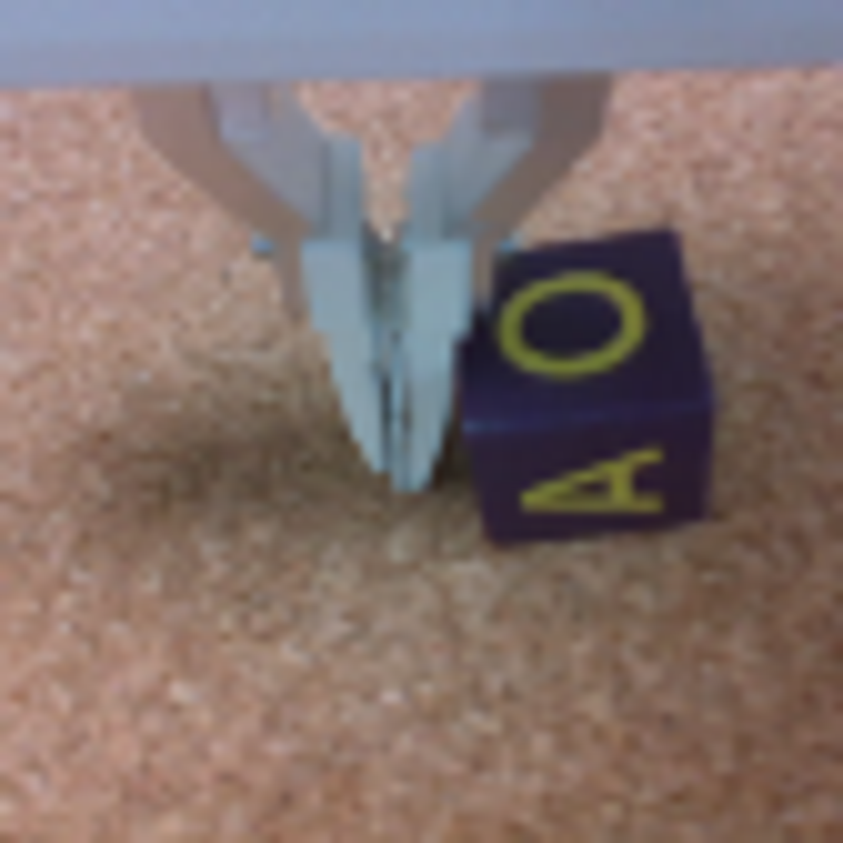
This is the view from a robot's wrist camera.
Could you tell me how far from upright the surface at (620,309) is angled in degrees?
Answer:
79 degrees
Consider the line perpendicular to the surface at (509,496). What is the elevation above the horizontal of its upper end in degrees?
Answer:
2 degrees
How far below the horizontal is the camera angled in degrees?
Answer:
55 degrees
